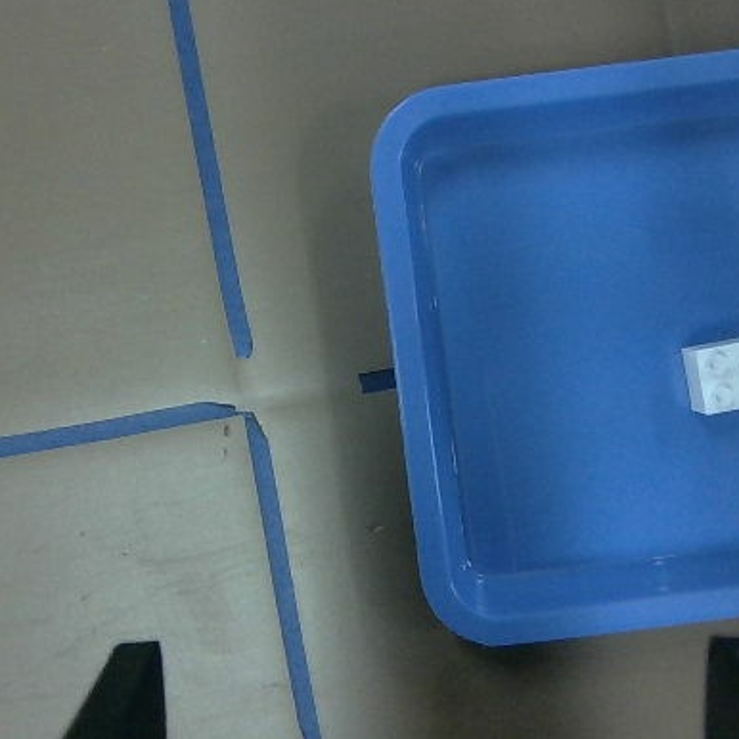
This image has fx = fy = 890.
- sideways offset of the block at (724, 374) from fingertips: 15.8 cm right
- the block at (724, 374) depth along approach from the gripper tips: 26.9 cm
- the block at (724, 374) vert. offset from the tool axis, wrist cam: 0.8 cm up
